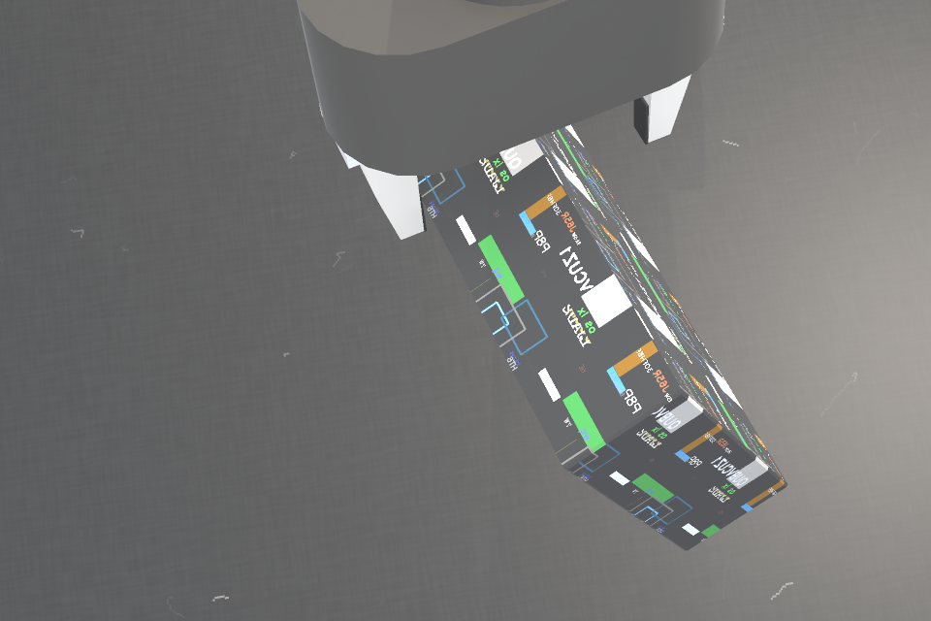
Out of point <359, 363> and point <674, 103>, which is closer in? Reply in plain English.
Point <674, 103> is in front.

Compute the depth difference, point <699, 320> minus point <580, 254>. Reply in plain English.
By about 9.3 inches.

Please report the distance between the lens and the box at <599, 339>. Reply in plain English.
18.6 inches from the camera.

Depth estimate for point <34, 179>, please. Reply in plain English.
Point <34, 179> sits about 29.3 inches away.

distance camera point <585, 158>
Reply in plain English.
Approximately 23.0 inches.

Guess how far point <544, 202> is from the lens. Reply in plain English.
Close to 19.5 inches.

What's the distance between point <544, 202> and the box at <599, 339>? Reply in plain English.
About 1.8 inches, straight-line.

